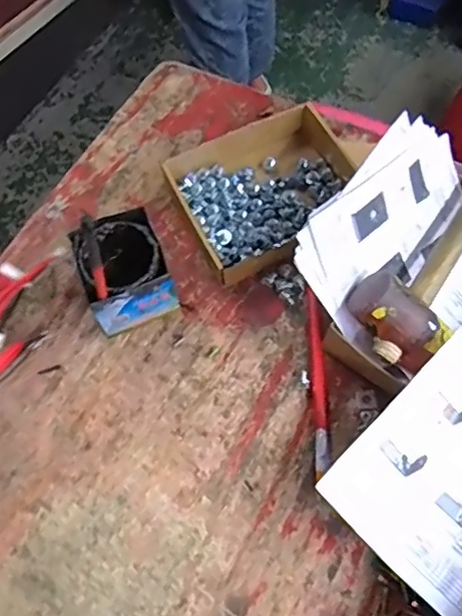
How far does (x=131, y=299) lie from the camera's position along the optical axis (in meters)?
0.597

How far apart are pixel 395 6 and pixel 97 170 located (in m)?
1.407

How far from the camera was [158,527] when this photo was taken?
0.587 metres

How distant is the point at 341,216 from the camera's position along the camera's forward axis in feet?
1.869

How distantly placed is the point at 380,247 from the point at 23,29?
1.145m

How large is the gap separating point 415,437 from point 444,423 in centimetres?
3.3

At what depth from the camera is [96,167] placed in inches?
30.07

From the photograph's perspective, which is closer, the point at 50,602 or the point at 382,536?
the point at 382,536

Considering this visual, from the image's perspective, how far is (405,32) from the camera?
175.0 centimetres

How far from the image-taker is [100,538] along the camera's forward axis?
585mm

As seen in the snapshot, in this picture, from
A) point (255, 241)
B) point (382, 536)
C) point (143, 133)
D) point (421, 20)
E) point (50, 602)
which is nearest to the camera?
point (382, 536)

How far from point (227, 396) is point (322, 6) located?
1.645 meters

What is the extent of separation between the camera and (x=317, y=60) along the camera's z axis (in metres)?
1.734

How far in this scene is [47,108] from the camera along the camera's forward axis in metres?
1.695

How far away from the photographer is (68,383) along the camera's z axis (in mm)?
645

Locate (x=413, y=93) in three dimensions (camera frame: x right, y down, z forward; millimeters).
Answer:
(544, -638, 1641)

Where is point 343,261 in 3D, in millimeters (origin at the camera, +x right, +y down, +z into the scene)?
(116, -48, 579)

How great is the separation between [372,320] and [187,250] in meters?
0.258

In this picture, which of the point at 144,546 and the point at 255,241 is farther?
the point at 255,241

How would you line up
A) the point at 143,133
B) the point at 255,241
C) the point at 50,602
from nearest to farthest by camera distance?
the point at 50,602 → the point at 255,241 → the point at 143,133

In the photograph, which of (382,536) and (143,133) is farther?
(143,133)

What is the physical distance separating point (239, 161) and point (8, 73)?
3.871ft

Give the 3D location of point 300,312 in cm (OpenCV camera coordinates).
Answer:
(8.3, 0.5, 67.2)
